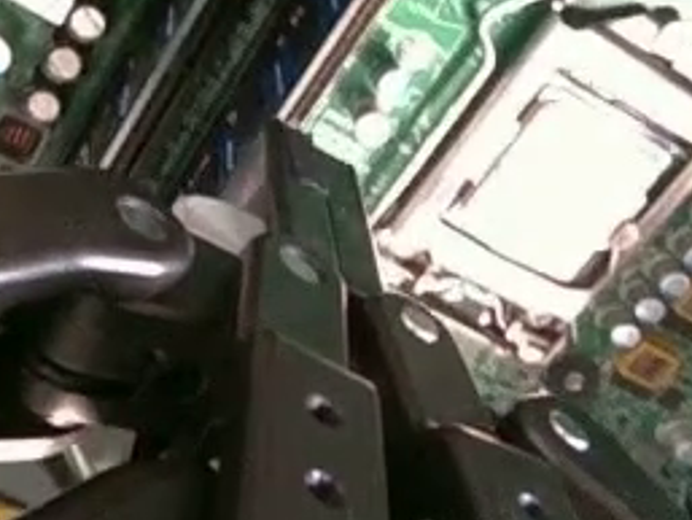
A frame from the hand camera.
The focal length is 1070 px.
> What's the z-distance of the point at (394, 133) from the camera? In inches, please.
8.2 inches
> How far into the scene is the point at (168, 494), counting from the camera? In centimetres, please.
8.6 centimetres
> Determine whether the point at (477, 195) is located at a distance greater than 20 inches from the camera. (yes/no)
no
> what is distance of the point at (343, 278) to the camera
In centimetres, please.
13.4 centimetres
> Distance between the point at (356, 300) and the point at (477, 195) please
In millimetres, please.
85 millimetres
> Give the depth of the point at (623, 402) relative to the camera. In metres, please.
0.251 metres
